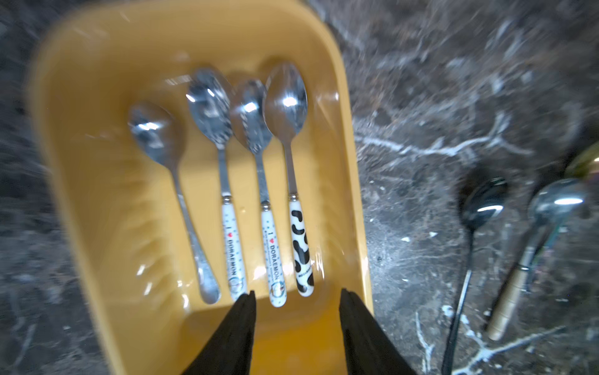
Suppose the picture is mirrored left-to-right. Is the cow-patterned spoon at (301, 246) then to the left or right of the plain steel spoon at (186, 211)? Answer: left
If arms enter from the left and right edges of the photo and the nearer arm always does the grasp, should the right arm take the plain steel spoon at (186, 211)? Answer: no
